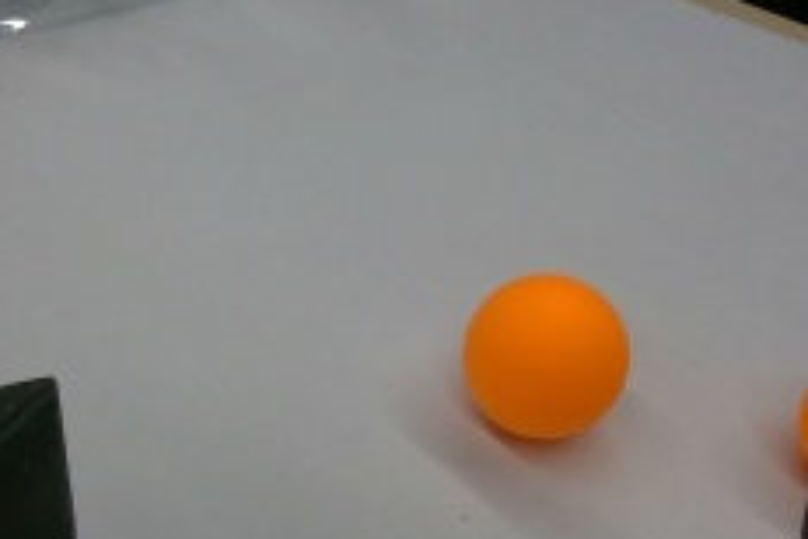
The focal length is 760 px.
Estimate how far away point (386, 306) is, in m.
0.226
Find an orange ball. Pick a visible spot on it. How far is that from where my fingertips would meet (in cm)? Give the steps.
Where the fingertips would meet: pixel (433, 403), depth ≈ 11.2 cm
Orange ball: pixel (547, 351), depth ≈ 17.1 cm
Ahead = object depth - fingertip depth = 17.1 - 11.2 = 5.9 cm
Right of the fingertips ≈ 3.0 cm
Down from the fingertips ≈ -0.8 cm
Total distance = √(ahead² + right² + down²) = √(5.9² + 3.0² + (-0.8)²) = 6.7 cm
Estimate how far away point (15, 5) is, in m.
0.349
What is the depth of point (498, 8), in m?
0.400
